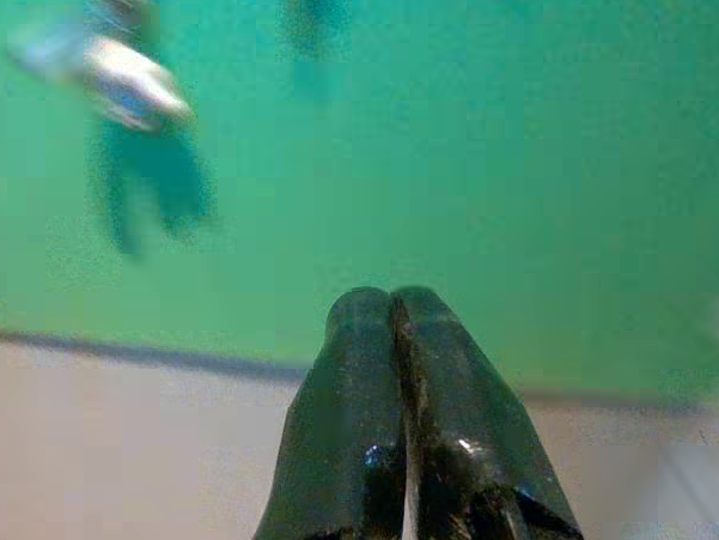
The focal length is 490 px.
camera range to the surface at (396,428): 6 cm
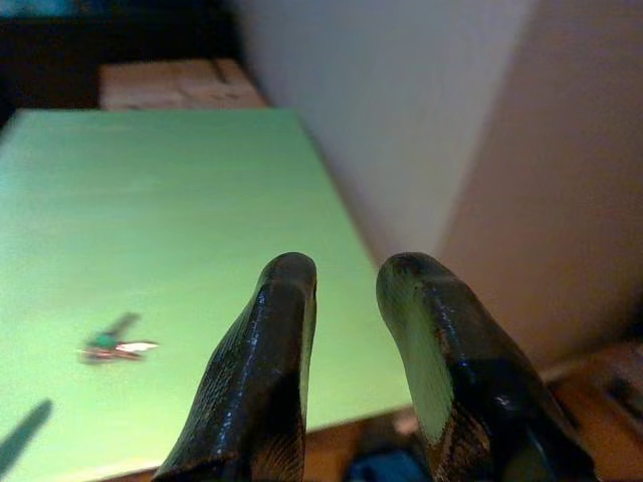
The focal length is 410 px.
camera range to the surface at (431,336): 7 cm
